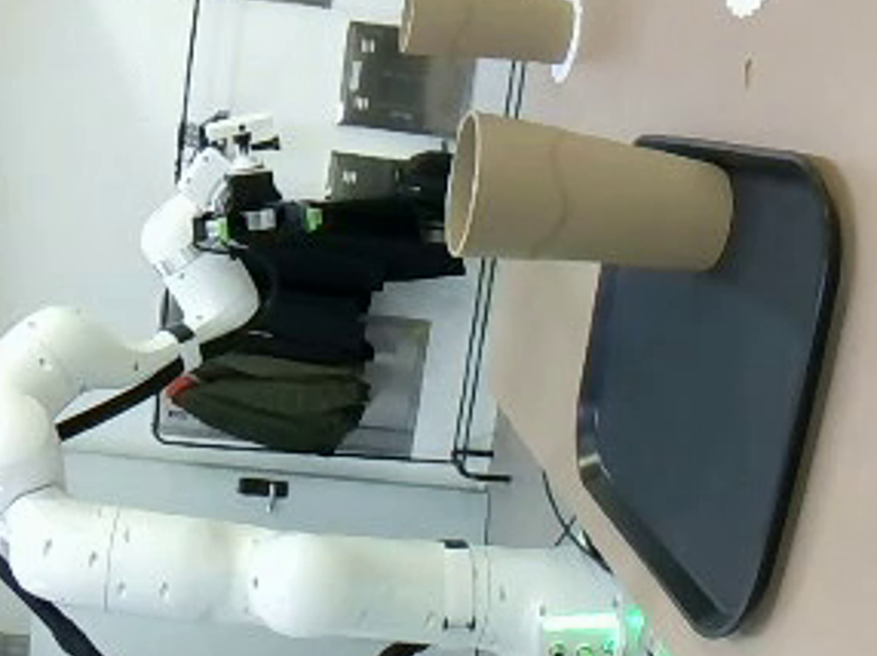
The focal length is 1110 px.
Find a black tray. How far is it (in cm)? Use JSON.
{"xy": [697, 387], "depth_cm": 66.6}
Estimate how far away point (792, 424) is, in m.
0.515
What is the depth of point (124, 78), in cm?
406.0
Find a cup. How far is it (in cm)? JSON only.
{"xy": [541, 191], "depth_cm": 59.5}
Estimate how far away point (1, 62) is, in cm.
399.3
